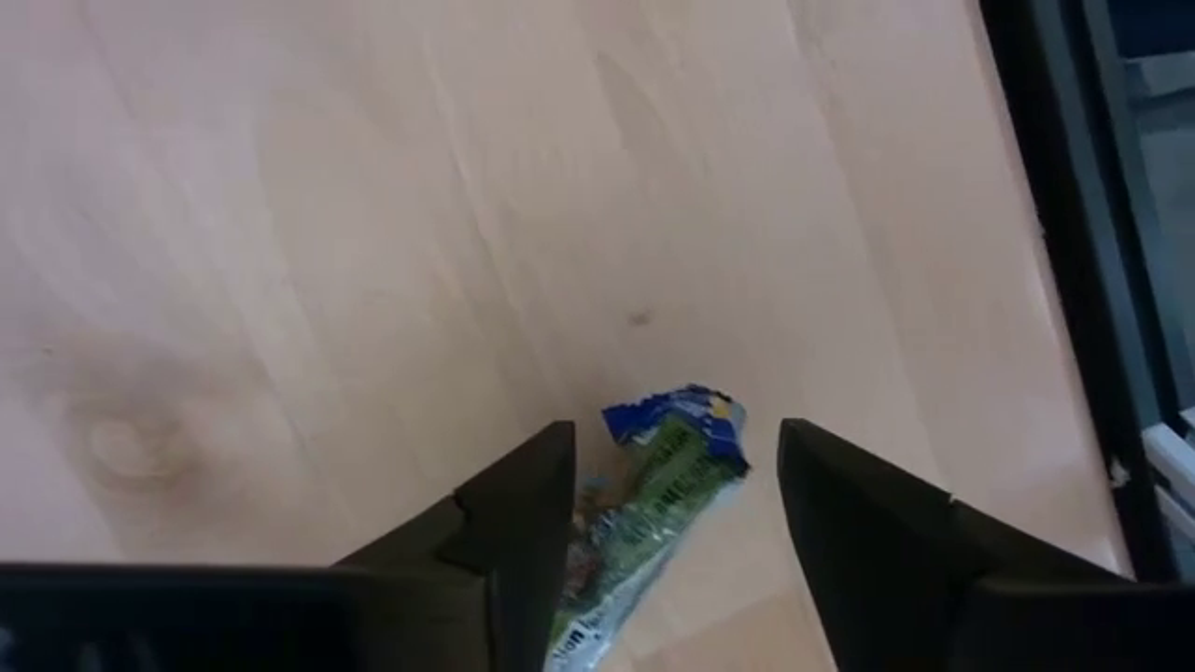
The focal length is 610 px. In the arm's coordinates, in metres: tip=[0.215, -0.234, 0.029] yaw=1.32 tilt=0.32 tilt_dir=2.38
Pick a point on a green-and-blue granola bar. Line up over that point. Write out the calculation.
Green-and-blue granola bar: pixel (645, 490)
Going straight down, the gripper lands at: (646, 434)
Gap right in the image ≈ -0.002 m
Gap up in the image ≈ -0.010 m
Image right, in the arm's axes = (cos(yaw), sin(yaw)) = (cos(1.32), sin(1.32)) = (0.248, 0.969)
Image up, in the arm's axes = (-sin(yaw), cos(yaw)) = (-0.969, 0.248)
Move = gap right * image right + gap up * image up = -0.002 * (0.248, 0.969) + (-0.010) * (-0.969, 0.248) = (0.009, -0.004) m
Goal = tip + move = (0.215, -0.234) + (0.009, -0.004) = (0.224, -0.238) m
Length of the move = sqrt(0.009^2 + (-0.004)^2) = 0.010 m
Lined up before moving (within 0.02 m)? 0.010 < 0.02, so yes
